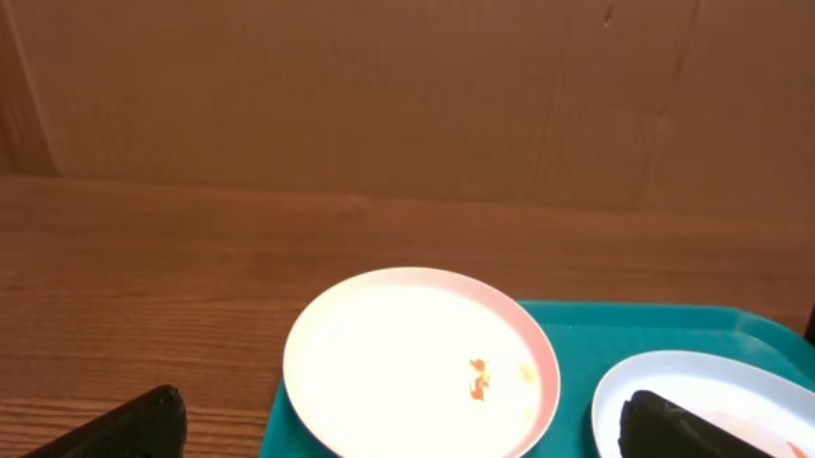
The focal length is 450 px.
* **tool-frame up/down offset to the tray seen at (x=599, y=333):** Down: 16.0 cm
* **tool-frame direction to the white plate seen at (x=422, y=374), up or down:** Down
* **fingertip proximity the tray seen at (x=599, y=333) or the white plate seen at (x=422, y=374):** The white plate
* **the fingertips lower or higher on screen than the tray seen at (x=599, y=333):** Lower
